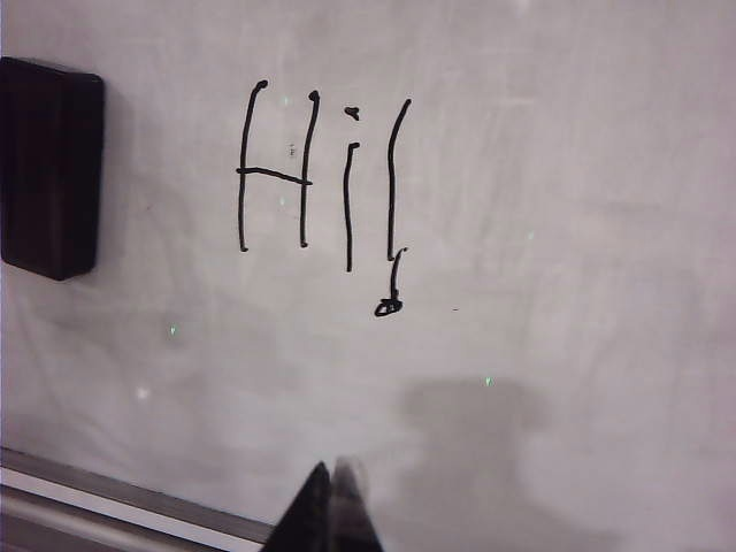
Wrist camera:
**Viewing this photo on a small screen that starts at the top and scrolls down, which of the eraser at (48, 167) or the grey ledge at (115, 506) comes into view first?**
the eraser

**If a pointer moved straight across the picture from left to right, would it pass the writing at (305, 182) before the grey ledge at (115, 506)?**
no

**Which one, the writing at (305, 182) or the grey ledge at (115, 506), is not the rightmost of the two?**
the grey ledge

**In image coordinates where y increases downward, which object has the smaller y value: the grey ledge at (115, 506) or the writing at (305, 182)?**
the writing

